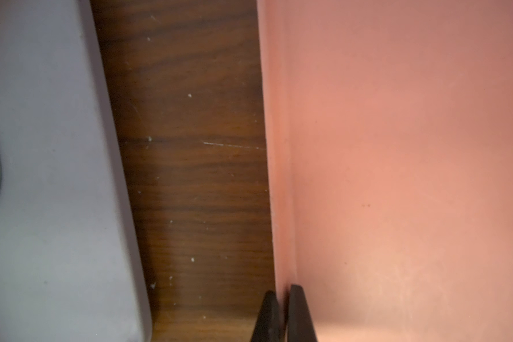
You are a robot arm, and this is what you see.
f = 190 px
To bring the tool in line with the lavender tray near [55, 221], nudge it left.
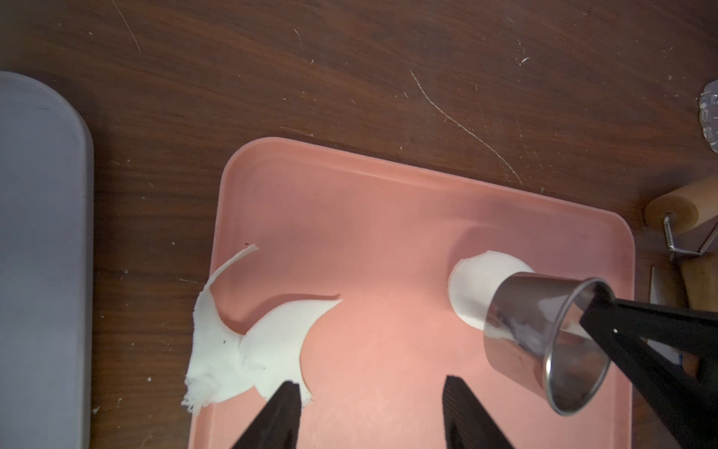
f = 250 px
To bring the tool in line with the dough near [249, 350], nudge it left.
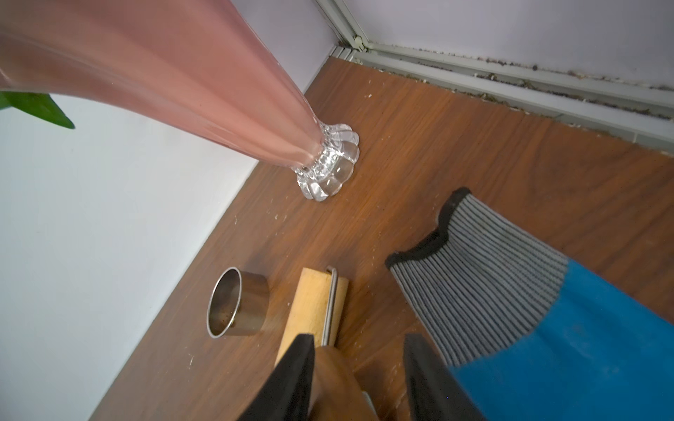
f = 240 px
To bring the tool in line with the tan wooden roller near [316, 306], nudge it left.
